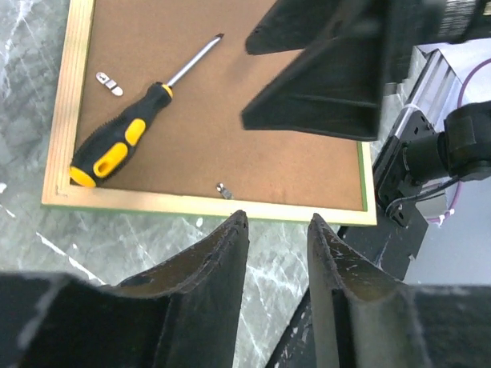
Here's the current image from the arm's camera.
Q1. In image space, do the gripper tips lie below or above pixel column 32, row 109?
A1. Below.

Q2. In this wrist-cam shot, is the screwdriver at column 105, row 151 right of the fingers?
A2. No.

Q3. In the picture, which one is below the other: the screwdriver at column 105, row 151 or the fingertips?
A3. The fingertips.

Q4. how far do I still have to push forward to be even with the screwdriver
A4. 0.082 metres.

